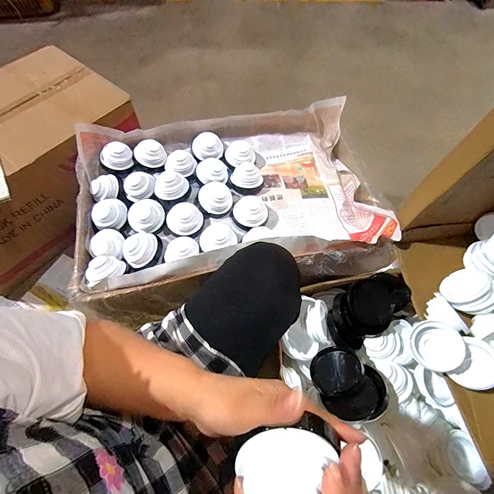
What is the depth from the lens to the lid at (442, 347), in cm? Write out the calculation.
Opposite edges: (410, 346), (466, 346)
True size across the line of sight ≈ 9.5 cm
Apparent size = 466 - 410 = 56 px
Focal length ≈ 280 px
Depth = focal length · true size / apparent size = 280 · 9.5 / 56 = 47.5 cm
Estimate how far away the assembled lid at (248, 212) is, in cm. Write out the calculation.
Opposite edges: (231, 212), (268, 212)
True size across the line of sight ≈ 8.7 cm
Apparent size = 268 - 231 = 37 px
Depth = focal length · true size / apparent size = 280 · 8.7 / 37 = 65.8 cm
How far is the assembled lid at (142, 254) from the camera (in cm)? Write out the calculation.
Opposite edges: (122, 251), (162, 251)
True size across the line of sight ≈ 8.7 cm
Apparent size = 162 - 122 = 40 px
Depth = focal length · true size / apparent size = 280 · 8.7 / 40 = 60.9 cm
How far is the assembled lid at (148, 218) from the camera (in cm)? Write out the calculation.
Opposite edges: (127, 215), (165, 215)
True size across the line of sight ≈ 8.7 cm
Apparent size = 165 - 127 = 38 px
Depth = focal length · true size / apparent size = 280 · 8.7 / 38 = 64.1 cm
